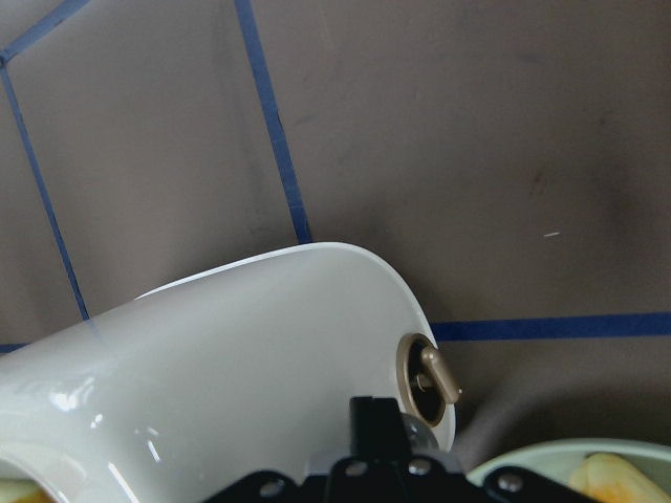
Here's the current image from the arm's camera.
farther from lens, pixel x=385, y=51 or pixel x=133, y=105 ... pixel x=133, y=105
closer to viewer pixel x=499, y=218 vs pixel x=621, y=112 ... pixel x=621, y=112
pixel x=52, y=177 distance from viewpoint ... 0.38 m
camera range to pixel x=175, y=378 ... 0.14 m
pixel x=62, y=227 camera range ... 0.39 m
